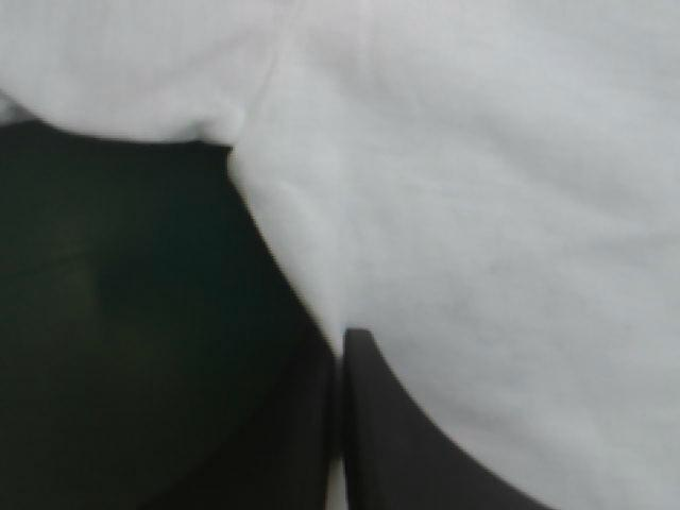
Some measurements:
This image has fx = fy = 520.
Distance from the T-shirt @ (478, 213) to the surface at (628, 400), in cm?
Approximately 6.2 cm
depth from camera for the teal-green cover @ (129, 320)
In cm, please.
Approximately 11.8 cm
Say how far the teal-green cover @ (129, 320) is from the surface at (591, 324). In cm, please.
Approximately 10.7 cm
In three-dimensional space, how far apart are the surface at (635, 56) and the surface at (83, 292), in cm?
Approximately 13.0 cm
